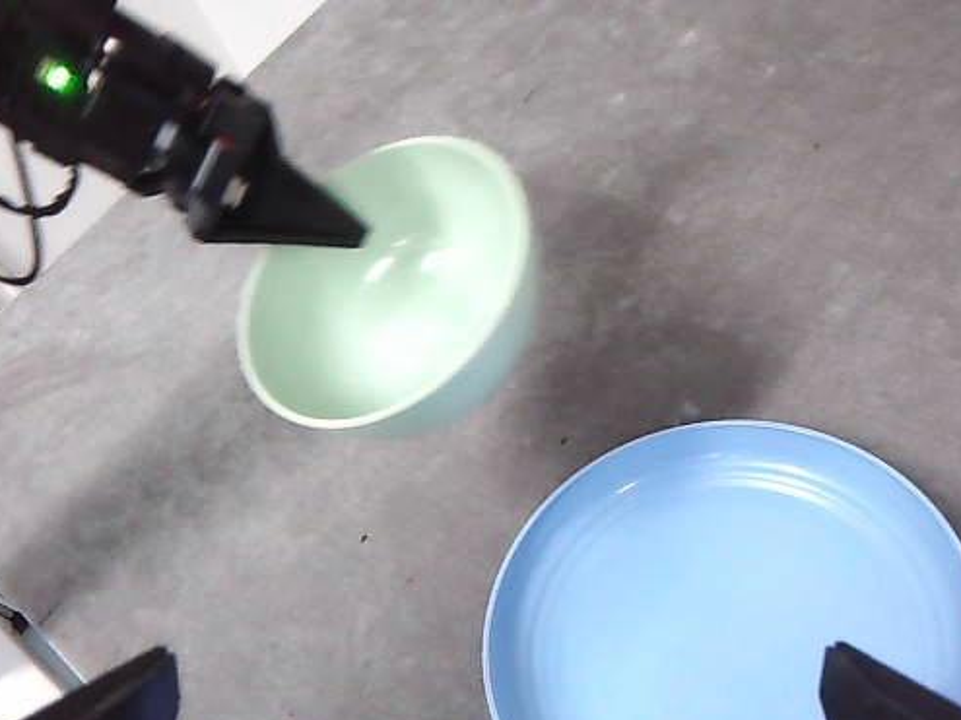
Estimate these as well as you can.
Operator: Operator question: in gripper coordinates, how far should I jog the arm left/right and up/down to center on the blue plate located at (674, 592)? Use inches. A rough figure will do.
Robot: 3 inches right, then 5 inches down
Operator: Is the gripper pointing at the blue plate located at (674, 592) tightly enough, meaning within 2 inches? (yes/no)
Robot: No
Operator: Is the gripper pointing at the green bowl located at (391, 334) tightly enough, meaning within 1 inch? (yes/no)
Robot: No
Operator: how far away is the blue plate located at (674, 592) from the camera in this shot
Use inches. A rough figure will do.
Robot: 15 inches
